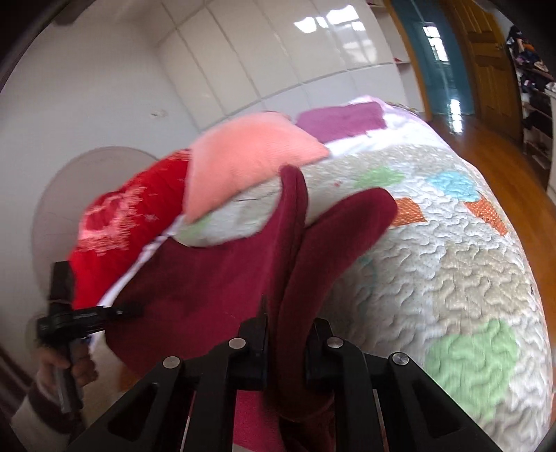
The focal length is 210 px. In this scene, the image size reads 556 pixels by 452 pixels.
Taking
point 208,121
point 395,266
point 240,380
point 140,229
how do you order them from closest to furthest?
point 240,380 < point 395,266 < point 140,229 < point 208,121

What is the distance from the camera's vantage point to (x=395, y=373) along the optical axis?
5.7 cm

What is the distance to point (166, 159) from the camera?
2.419 feet

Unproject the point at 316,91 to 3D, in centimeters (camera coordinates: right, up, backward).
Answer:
(32.1, 132.9, -147.0)

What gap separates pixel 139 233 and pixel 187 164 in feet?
1.000

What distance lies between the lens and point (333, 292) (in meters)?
0.226

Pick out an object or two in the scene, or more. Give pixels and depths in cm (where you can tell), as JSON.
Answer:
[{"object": "folded sleeve", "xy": [347, 222]}, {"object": "purple pillow", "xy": [341, 118], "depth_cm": 62.3}]

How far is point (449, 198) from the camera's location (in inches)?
9.03

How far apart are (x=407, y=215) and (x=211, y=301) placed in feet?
0.928

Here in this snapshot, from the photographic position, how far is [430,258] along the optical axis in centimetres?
18.9

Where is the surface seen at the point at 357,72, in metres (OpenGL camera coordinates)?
(0.641, 1.430, -1.250)

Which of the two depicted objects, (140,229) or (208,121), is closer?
(140,229)

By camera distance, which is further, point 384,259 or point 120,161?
point 120,161

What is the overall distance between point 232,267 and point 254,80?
195.4cm

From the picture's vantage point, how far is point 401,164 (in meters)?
0.332

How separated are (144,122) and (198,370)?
212.9 centimetres

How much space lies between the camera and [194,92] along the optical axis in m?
1.662

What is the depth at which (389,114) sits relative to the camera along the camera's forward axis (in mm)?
550
